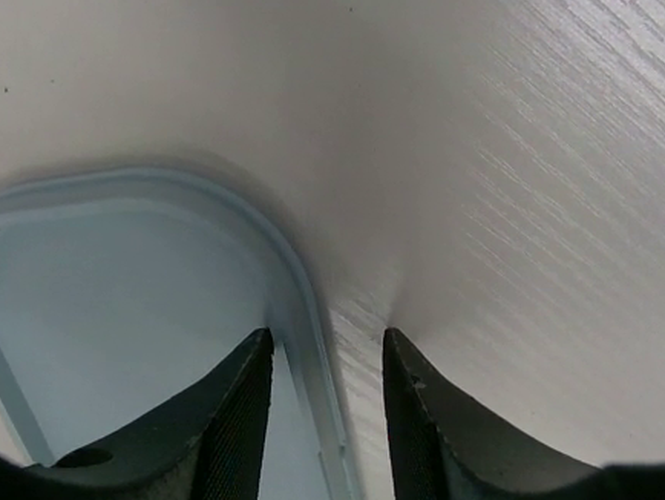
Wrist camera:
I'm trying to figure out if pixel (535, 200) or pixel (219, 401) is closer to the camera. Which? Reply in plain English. Looks like pixel (219, 401).
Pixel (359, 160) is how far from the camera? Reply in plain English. 13.2 cm.
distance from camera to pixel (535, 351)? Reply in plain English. Close to 14.4 cm.
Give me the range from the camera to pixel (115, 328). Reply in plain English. Depth: 16.1 cm.
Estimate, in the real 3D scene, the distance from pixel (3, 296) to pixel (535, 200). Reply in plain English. About 13.9 cm, straight-line.
